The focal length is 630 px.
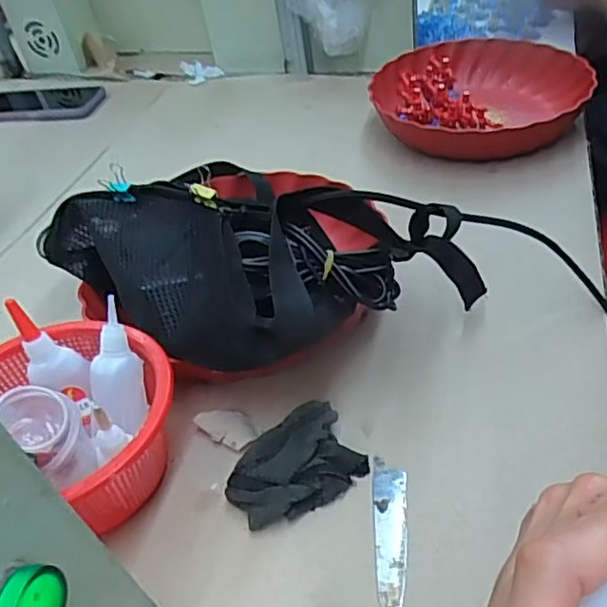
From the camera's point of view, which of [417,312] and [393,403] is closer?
[393,403]

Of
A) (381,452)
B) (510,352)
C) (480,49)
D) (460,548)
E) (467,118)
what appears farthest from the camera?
(480,49)

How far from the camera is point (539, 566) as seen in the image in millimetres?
152

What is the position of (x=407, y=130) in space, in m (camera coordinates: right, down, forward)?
(0.109, -0.179, 0.661)

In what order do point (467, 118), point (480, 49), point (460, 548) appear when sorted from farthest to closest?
point (480, 49)
point (467, 118)
point (460, 548)

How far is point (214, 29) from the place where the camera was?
3.174 feet

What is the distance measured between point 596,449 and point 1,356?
1.296 ft

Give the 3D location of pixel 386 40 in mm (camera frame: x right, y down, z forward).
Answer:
(111, -341, 841)

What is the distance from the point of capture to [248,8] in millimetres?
896

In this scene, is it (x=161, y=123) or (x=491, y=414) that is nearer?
(x=491, y=414)

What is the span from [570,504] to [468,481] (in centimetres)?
21.1

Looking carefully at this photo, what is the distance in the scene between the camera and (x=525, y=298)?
1.587 ft

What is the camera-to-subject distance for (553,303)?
1.574 feet

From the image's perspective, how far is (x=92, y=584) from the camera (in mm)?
272

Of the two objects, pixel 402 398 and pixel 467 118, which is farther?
pixel 467 118

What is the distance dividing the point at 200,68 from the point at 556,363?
70.2 centimetres

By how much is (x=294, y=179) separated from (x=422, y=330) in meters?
0.200

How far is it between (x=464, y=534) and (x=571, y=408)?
0.125 m

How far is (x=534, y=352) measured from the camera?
0.461 metres

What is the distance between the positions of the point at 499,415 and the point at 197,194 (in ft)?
0.861

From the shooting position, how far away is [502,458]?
0.396m

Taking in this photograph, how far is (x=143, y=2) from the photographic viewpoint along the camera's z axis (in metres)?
1.017

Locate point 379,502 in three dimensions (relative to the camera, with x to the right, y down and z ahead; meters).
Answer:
(0.048, 0.125, 0.380)
